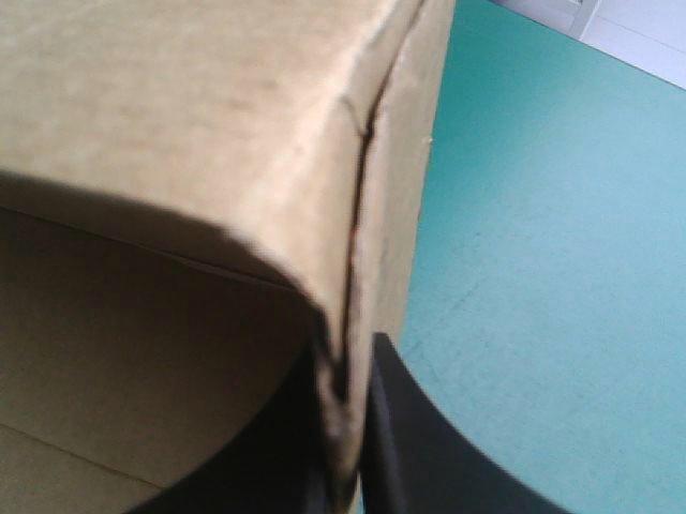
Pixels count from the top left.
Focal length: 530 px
### So how far away from us is the point at (665, 480) in this picture? Reply in plain English.
Approximately 258mm.

### How far away does the point at (555, 96) sit from the point where this was shot? Reply in plain English.
About 414mm from the camera.

### From where this photo was taken, how far away is the bare counter at pixel (557, 268)? Reply in plain English.
I'd estimate 322mm.

